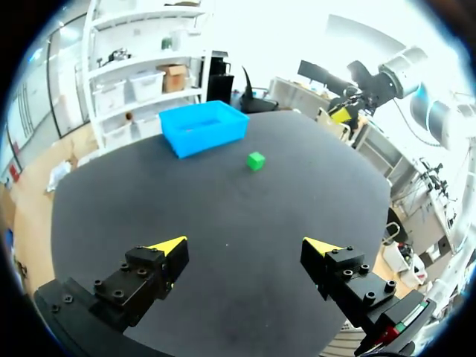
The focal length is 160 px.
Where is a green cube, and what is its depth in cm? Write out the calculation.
Pixel: (255, 161)
Opposite edges: (249, 154), (262, 167)
Size in the image = √((262 − 249)² + (167 − 154)²) = 18 px
True size ≈ 4.6 cm
Distance from the camera = focal length × true size ÷ size in the image = 160 × 4.6 ÷ 18 = 40.9 cm
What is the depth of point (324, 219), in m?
0.325
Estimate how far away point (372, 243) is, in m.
0.293
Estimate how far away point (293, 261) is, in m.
0.248
